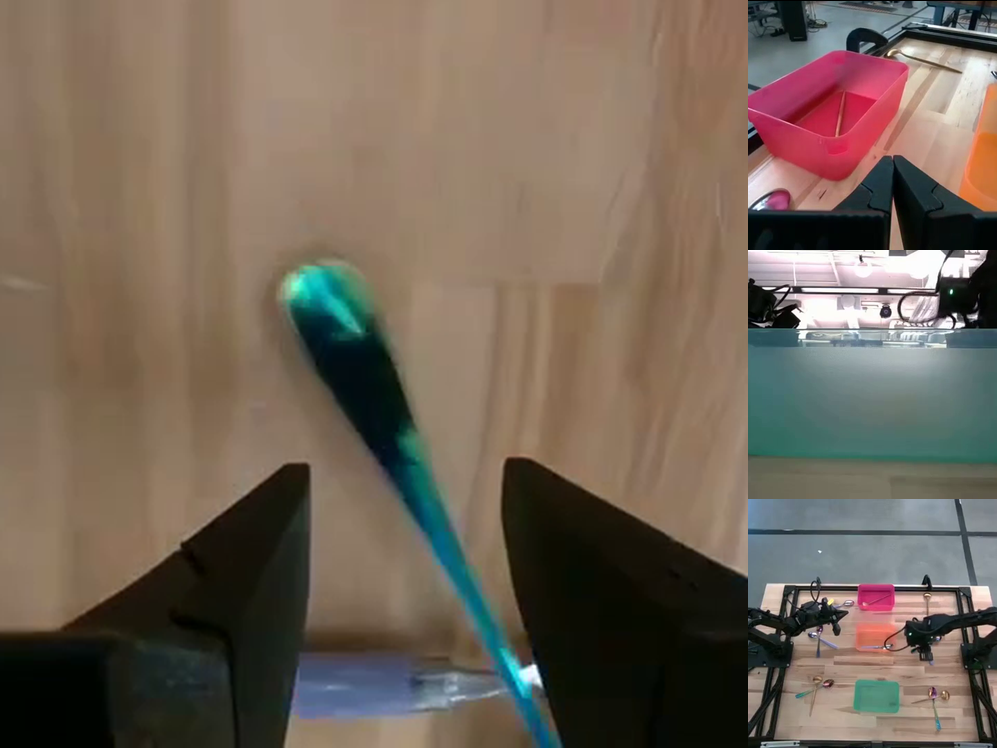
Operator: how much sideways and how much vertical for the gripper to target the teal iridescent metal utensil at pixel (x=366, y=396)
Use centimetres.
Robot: left: 0.6 centimeters, up: 0.5 centimeters
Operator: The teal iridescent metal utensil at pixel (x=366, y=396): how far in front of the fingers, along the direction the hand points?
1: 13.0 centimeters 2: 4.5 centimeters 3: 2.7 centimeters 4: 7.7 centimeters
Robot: 3
